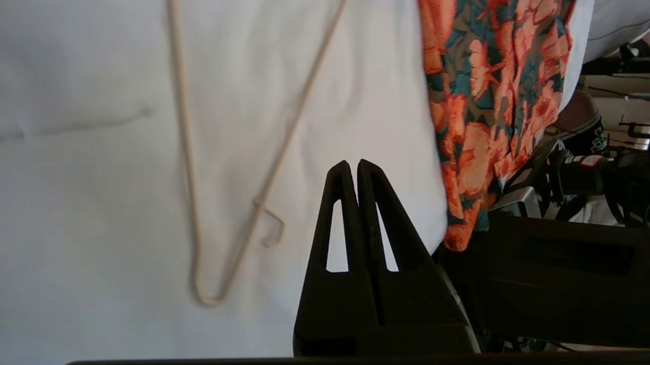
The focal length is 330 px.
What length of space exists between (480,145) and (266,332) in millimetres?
343

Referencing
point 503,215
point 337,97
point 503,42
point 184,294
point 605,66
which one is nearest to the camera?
point 184,294

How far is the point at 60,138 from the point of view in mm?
131

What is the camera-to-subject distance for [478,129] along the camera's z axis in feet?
1.365

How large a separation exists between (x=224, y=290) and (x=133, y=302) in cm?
5.1

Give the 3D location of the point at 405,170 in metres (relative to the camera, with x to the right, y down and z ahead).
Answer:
(0.080, -0.012, 0.331)

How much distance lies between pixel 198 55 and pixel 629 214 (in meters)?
0.814

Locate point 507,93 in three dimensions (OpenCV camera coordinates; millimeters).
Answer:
(264, -130, 479)

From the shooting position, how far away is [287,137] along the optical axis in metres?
0.216

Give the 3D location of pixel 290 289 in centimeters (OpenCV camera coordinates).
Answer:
(-2.6, 7.9, 24.1)

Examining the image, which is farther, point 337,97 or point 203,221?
point 337,97

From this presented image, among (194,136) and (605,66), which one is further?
(605,66)

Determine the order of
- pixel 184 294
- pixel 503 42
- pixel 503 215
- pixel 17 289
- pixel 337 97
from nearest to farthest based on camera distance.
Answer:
pixel 17 289 → pixel 184 294 → pixel 337 97 → pixel 503 42 → pixel 503 215

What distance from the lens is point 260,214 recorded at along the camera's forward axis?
21.3 cm

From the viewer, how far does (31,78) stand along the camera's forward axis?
12.2 cm

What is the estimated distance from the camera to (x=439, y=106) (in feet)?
1.123

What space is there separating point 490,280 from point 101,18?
0.523 metres

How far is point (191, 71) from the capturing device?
6.38 inches

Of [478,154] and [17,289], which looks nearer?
[17,289]

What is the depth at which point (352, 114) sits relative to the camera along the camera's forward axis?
25.7cm

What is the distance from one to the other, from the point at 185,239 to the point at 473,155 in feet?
1.212

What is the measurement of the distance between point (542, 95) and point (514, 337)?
42.2 centimetres

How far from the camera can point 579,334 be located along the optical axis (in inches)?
16.96
